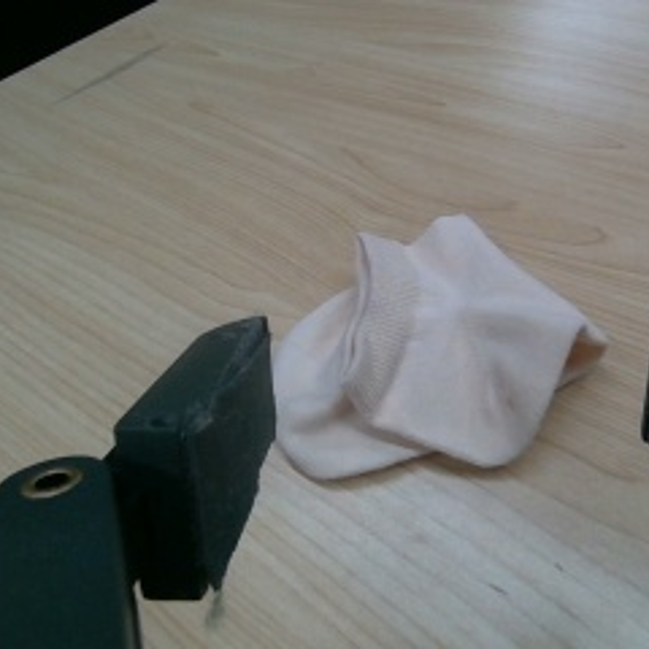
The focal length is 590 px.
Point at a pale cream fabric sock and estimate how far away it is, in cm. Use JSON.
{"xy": [423, 366], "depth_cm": 19.5}
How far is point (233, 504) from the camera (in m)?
0.078
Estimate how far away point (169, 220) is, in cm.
27.8
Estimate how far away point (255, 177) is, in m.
0.293
